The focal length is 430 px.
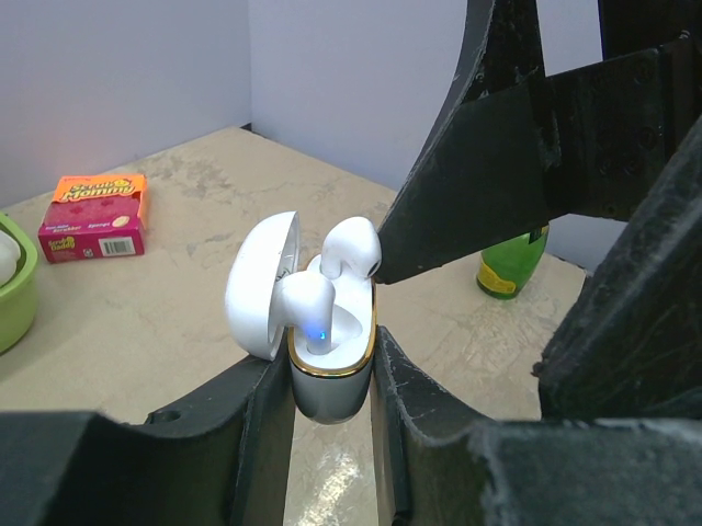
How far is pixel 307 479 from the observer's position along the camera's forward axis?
1.137ft

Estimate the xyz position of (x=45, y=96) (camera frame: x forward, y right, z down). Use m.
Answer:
(0.558, -0.413, -0.224)

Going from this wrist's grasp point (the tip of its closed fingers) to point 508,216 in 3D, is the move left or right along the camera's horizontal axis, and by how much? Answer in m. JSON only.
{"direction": "right", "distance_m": 0.060}

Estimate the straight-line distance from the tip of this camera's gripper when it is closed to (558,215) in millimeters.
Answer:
93

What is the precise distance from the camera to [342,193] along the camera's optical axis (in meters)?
0.71

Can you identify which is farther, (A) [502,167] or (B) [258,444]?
(A) [502,167]

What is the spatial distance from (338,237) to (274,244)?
0.077ft

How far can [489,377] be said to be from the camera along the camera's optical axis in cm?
44.9

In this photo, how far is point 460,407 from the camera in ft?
0.26

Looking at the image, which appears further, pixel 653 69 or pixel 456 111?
pixel 456 111

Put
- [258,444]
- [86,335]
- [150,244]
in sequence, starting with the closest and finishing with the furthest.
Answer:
[258,444], [86,335], [150,244]

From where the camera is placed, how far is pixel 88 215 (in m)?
0.51

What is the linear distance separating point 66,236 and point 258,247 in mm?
484

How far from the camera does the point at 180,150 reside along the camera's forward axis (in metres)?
0.75

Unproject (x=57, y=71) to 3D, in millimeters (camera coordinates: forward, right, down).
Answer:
(557, -396, -257)

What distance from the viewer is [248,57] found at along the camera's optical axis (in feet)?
2.70

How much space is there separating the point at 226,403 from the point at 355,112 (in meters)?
0.74

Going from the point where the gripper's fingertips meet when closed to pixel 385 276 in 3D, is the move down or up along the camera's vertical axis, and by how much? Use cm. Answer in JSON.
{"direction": "up", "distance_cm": 2.1}

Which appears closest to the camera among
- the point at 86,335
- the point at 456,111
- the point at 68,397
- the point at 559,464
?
the point at 559,464

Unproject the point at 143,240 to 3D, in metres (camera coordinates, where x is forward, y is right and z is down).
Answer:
(0.522, -0.264, -0.032)

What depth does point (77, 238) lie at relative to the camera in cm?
48.8

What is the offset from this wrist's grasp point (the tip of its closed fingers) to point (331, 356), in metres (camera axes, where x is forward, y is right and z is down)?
(-0.044, 0.002, -0.002)

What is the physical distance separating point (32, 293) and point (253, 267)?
409 mm

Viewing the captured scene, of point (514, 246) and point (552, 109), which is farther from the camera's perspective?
point (514, 246)

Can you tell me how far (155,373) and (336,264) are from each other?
0.35m

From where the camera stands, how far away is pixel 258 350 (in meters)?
0.10

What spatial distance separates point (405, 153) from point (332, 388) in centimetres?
68.0
